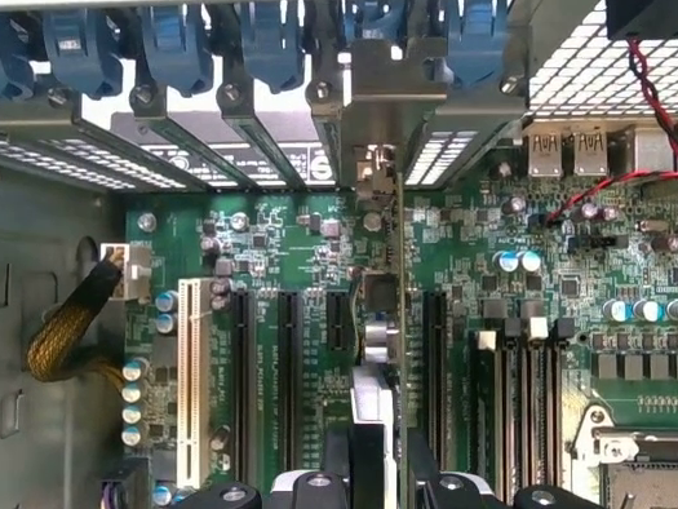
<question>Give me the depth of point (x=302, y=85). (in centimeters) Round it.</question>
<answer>11 cm</answer>
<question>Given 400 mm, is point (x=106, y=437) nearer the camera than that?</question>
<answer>yes</answer>
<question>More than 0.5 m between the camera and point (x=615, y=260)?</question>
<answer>no</answer>
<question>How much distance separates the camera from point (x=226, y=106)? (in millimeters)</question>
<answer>115 mm</answer>
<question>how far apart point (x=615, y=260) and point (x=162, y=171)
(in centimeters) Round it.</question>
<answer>19 cm</answer>
